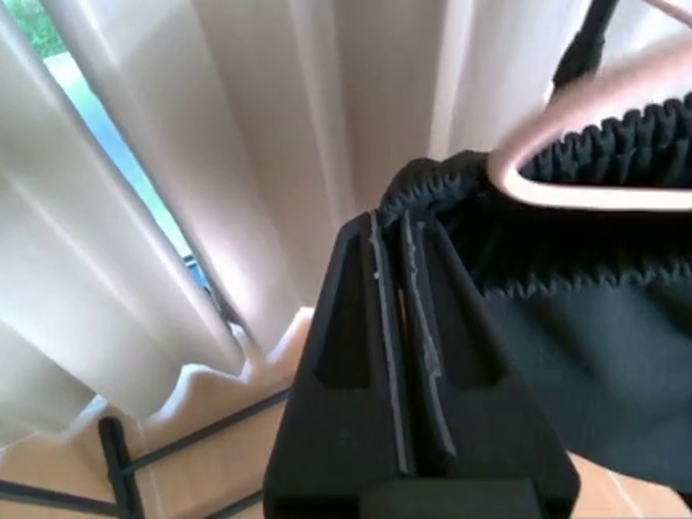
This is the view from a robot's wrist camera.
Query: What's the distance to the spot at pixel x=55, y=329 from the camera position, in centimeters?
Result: 78.4 centimeters.
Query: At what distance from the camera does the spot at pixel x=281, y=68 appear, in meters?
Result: 0.599 meters.
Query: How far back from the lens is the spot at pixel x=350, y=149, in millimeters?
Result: 887 millimeters.
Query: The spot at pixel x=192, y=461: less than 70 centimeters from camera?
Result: No.
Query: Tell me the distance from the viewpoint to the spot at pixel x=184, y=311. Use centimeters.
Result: 91.4 centimeters.
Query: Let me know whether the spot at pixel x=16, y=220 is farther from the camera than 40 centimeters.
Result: Yes.
